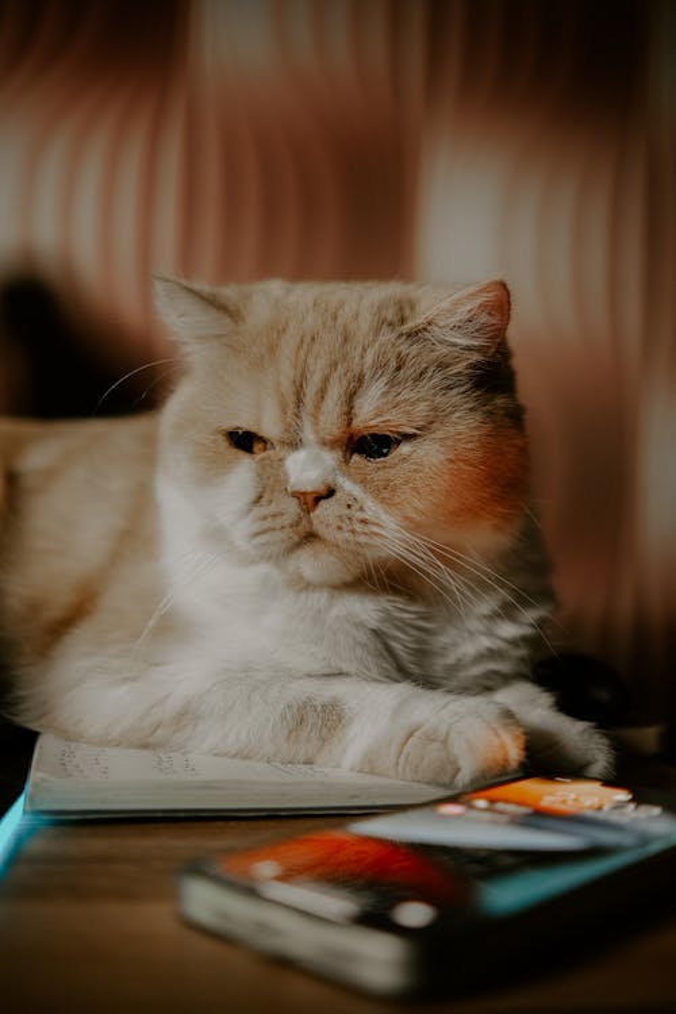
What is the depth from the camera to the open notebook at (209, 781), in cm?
62.4
